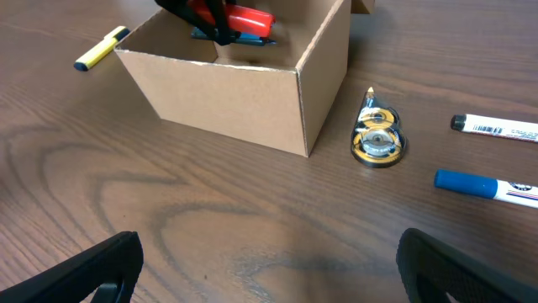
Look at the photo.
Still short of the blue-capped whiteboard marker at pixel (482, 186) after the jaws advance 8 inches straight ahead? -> No
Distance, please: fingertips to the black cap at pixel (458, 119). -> 9.3 inches
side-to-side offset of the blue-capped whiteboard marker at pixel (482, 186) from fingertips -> Right 6.3 inches
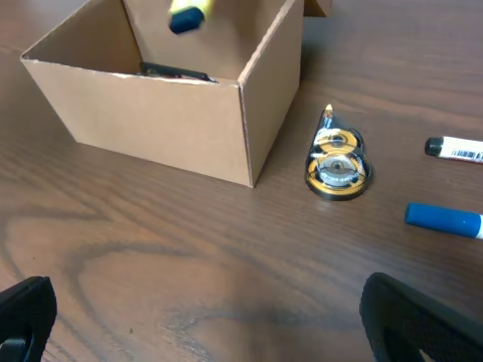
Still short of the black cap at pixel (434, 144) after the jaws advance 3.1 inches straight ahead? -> Yes
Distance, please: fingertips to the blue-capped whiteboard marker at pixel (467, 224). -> 7.6 inches
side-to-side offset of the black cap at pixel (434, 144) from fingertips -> Right 6.7 inches
